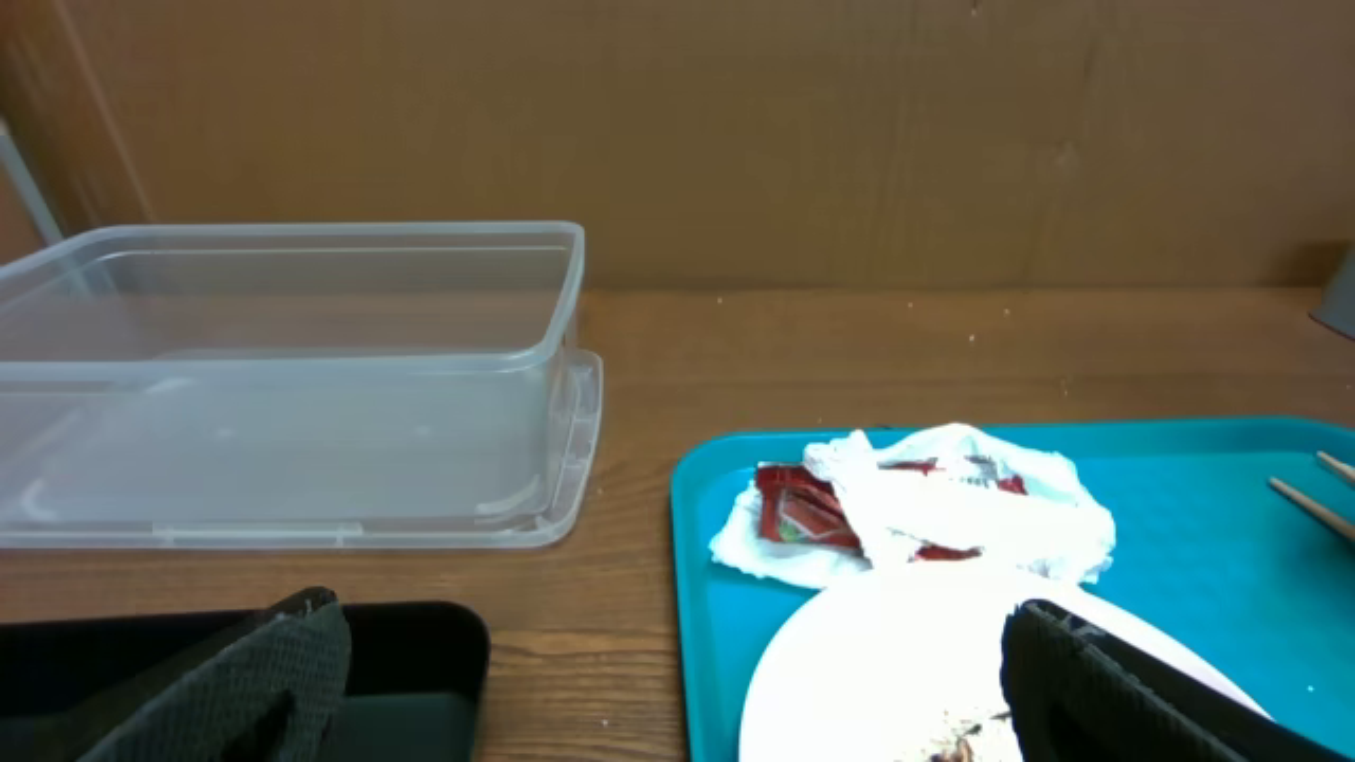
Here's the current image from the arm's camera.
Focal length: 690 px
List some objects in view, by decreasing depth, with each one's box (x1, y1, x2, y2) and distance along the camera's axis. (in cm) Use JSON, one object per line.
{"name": "blue tray", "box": [671, 419, 1355, 762], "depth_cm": 32.7}
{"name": "crumpled white napkin", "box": [709, 423, 1116, 588], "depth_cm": 32.2}
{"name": "red plastic wrapper", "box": [756, 457, 1027, 561], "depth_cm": 31.5}
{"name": "clear plastic container", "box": [0, 222, 601, 548], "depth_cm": 29.6}
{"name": "black tray", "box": [0, 603, 489, 762], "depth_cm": 26.5}
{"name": "white plate", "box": [739, 561, 1264, 762], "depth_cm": 25.1}

